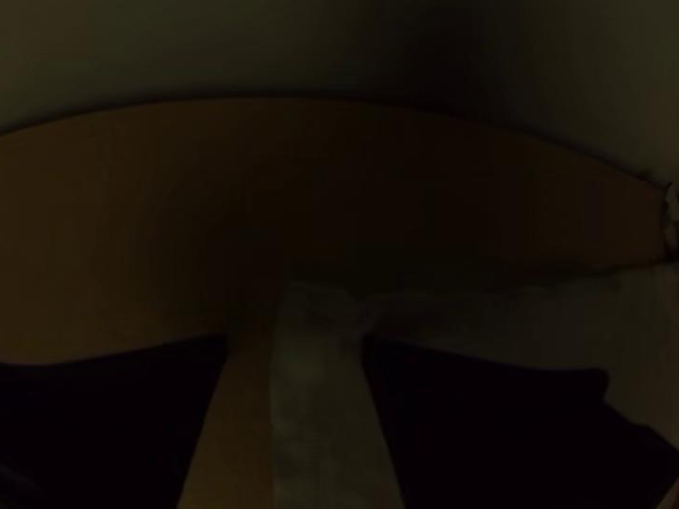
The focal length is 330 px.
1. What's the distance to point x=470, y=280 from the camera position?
Point x=470, y=280 sits about 13.9 cm away.
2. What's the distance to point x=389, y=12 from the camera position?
Point x=389, y=12 sits about 12.4 cm away.
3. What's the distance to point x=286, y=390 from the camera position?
Point x=286, y=390 sits about 10.6 cm away.
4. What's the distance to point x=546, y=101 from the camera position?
Point x=546, y=101 sits about 18.4 cm away.
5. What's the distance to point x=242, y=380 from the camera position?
Point x=242, y=380 sits about 10.8 cm away.
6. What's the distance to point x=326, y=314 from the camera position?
Point x=326, y=314 sits about 11.7 cm away.
